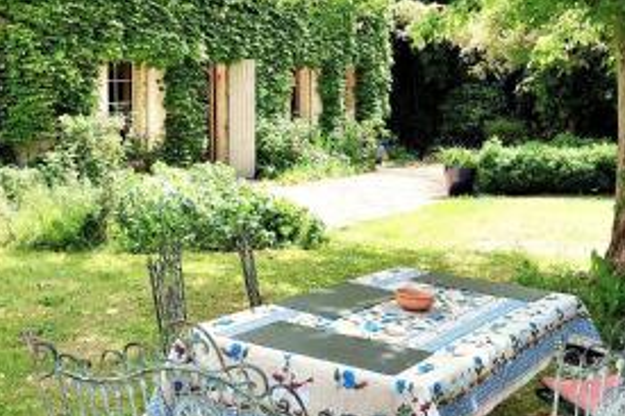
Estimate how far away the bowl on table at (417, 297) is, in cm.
416.4
